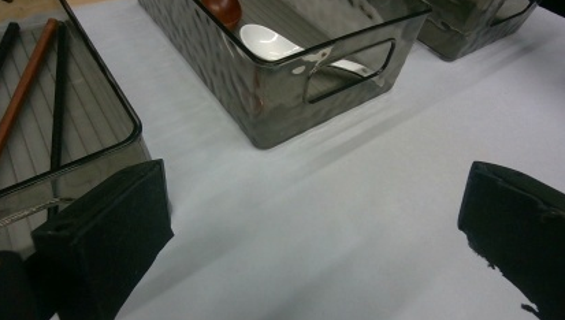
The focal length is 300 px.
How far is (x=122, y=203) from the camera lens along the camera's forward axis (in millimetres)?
68

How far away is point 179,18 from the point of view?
0.776 feet

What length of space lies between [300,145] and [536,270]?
0.17 m

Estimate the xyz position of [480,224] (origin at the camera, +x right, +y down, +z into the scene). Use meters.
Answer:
(0.054, 0.018, 0.079)

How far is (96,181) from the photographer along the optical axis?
12.0 centimetres

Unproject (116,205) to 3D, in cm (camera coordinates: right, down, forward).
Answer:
(-3.7, 1.0, 6.6)

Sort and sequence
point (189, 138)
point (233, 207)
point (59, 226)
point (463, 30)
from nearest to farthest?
point (59, 226) < point (233, 207) < point (189, 138) < point (463, 30)

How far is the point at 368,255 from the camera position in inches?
7.05

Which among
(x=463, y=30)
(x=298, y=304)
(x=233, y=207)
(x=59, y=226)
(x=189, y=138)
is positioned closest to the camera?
(x=59, y=226)

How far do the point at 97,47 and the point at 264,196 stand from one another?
22.0 centimetres

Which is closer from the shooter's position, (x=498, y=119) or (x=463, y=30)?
(x=498, y=119)

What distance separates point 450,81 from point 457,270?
0.20 m

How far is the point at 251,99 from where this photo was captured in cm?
19.0

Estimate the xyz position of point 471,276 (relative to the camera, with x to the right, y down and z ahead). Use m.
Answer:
(0.114, 0.071, 0.177)

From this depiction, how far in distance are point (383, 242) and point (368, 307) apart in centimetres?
4.1

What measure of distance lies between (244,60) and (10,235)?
0.13 meters

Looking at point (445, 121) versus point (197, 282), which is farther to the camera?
point (445, 121)

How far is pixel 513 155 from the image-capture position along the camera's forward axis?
240mm

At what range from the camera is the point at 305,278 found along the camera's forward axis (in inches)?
6.60

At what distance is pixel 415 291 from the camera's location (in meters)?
0.17

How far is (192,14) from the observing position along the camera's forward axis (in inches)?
8.22

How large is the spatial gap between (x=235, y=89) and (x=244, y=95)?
1.2cm

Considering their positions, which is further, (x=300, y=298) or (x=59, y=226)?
(x=300, y=298)
